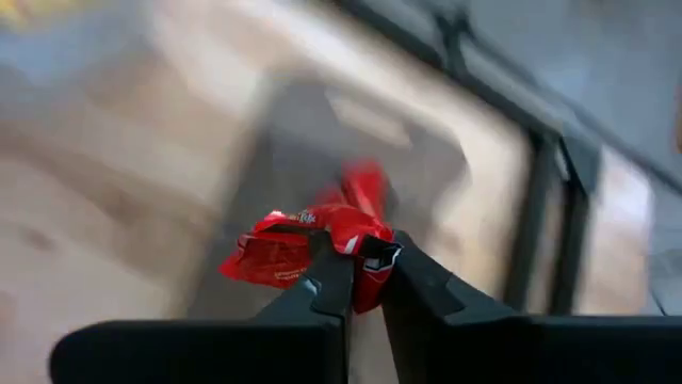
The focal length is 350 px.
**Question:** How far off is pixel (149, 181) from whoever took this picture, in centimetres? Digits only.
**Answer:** 24.2

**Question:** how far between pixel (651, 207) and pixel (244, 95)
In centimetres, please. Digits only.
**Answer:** 46.8

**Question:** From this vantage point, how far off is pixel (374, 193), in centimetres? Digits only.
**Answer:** 27.5

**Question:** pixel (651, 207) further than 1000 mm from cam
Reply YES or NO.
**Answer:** NO.

